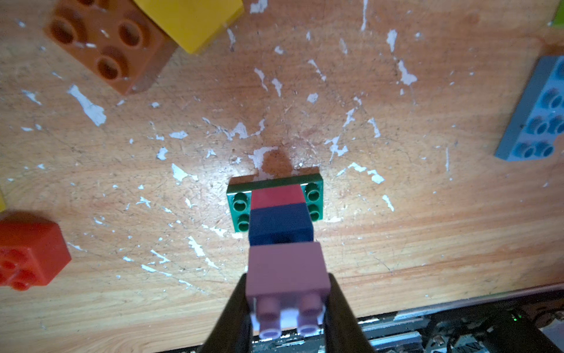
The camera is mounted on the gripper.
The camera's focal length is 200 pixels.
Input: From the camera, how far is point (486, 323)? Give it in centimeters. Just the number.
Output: 25.7
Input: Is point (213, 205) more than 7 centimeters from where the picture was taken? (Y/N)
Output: Y
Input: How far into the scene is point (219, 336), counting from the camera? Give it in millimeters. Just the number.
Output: 62
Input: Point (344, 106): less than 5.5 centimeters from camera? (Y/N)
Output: N
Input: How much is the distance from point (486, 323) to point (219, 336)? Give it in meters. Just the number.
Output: 0.371
